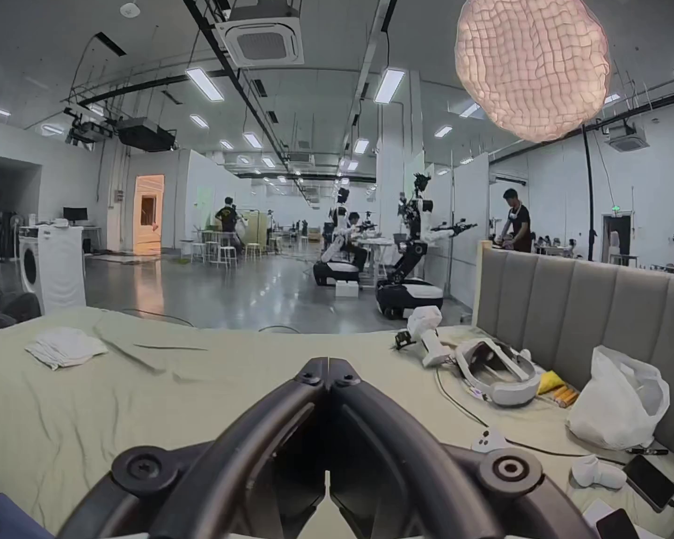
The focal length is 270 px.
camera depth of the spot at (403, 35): 3606 mm
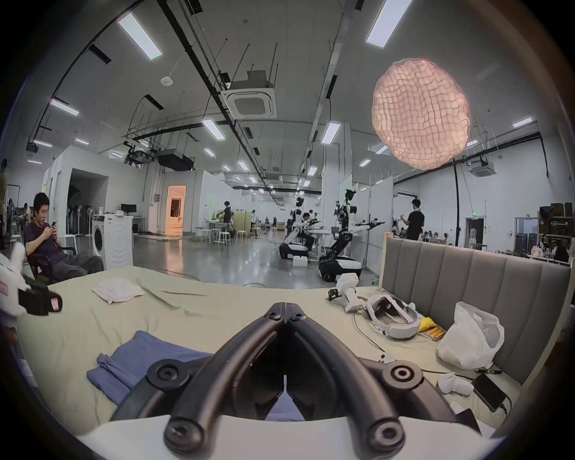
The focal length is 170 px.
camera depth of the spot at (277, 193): 7122 mm
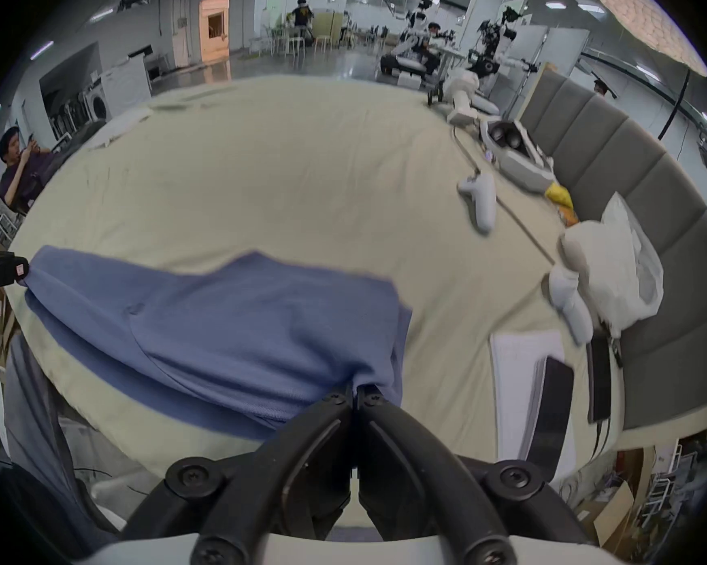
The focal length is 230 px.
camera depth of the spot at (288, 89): 526 mm
